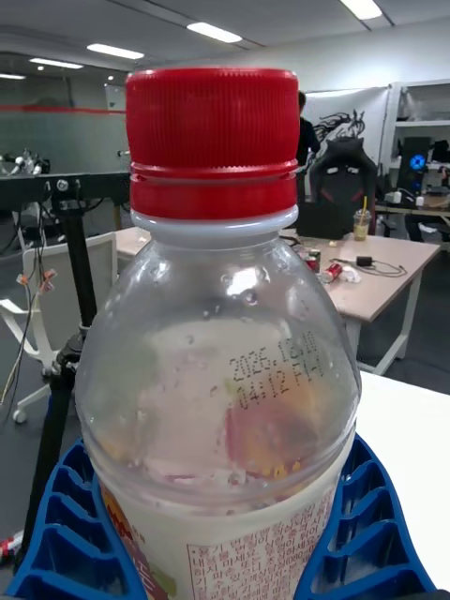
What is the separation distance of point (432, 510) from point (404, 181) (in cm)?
322.4

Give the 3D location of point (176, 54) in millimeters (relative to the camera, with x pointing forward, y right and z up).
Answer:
(6825, -876, 4633)

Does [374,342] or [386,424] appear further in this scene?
[374,342]

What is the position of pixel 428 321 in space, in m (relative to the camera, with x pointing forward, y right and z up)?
(2.776, 1.562, -0.146)

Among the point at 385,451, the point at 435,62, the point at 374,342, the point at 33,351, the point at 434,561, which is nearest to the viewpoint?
the point at 434,561

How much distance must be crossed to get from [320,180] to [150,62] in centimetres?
602.5

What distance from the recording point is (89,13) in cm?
504.6

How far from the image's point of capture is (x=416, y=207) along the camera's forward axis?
3.035m

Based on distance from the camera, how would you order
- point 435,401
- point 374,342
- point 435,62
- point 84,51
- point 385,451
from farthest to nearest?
point 84,51, point 435,62, point 374,342, point 435,401, point 385,451

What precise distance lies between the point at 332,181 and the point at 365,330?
46.20 inches

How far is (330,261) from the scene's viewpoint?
70.41 inches

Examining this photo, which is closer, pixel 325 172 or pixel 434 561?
pixel 434 561

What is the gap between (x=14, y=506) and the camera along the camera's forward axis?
4.826ft

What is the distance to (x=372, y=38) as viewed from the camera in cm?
554.8

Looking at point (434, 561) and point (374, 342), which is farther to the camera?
point (374, 342)

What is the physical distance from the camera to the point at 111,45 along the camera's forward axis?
6.263 m

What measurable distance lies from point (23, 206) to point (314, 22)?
256.49 inches

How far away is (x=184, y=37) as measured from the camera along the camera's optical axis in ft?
19.469

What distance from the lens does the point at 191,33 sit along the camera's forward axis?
577.0 cm

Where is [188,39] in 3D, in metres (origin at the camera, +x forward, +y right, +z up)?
(6.027, -0.572, 4.342)

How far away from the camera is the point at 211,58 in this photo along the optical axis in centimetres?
694.8

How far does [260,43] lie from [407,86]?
8.464 feet

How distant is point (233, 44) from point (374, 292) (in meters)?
6.607
